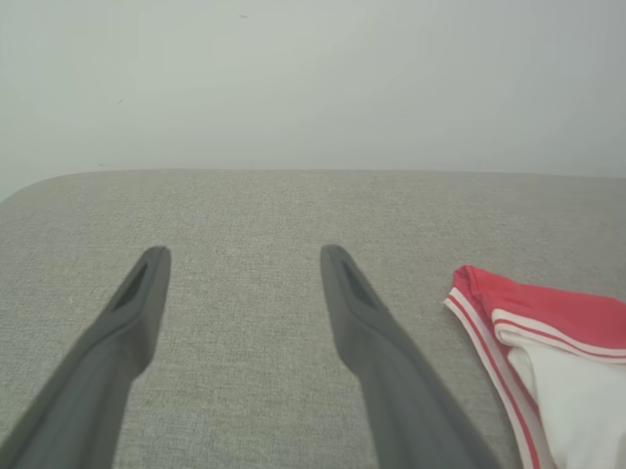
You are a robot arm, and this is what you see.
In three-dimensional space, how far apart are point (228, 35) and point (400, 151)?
31.7 cm.
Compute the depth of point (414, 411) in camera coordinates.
6.5 cm.
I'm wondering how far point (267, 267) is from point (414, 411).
23.4 cm.
